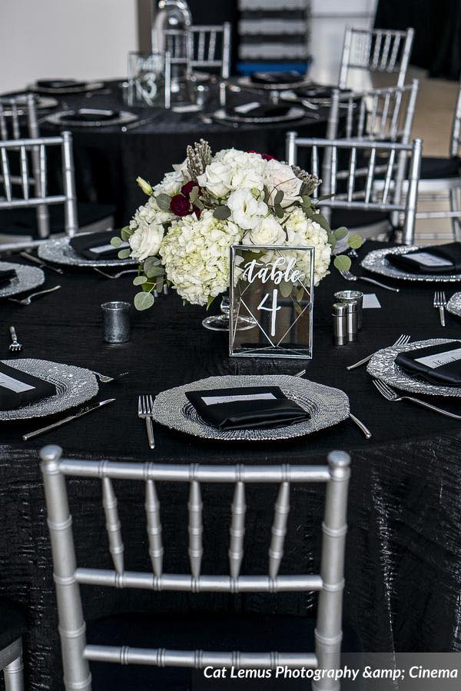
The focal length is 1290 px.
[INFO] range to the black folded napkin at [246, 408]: 2.14m
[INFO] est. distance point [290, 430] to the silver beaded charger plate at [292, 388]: 0.16m
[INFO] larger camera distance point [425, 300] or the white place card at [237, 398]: point [425, 300]
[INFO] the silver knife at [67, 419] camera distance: 2.16m
